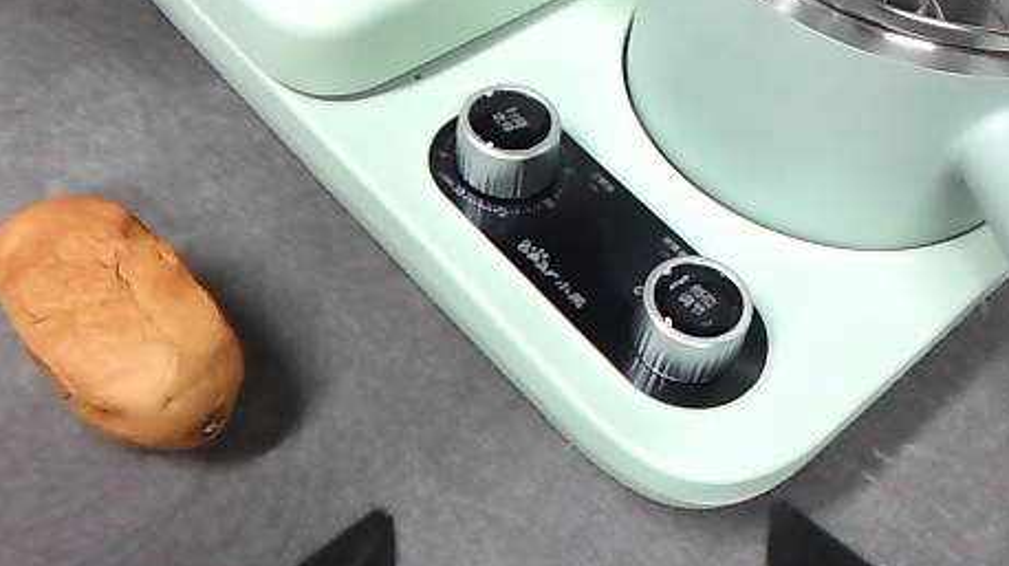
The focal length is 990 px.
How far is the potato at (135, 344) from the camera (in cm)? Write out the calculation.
Real span ≈ 9.1 cm
Opposite edges: (31, 205), (206, 439)
Span in pixels = √((206 - 31)² + (439 - 205)²) = 292 px
Distance = focal length × real span / span in pixels = 990 × 9.1 / 292 = 30.9 cm
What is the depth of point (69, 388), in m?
0.290
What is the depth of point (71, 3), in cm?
42.4
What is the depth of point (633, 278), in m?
0.312
